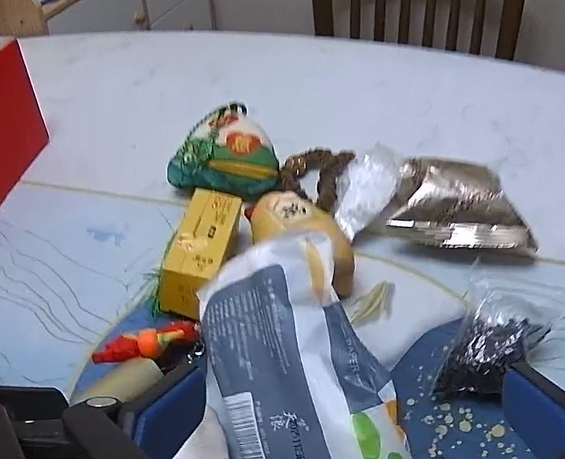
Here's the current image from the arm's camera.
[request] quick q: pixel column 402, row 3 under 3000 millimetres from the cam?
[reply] Yes
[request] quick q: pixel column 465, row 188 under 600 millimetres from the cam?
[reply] Yes
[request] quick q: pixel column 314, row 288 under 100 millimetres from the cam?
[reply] No
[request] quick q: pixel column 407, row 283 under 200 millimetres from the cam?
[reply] No
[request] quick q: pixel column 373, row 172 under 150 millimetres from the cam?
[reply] No
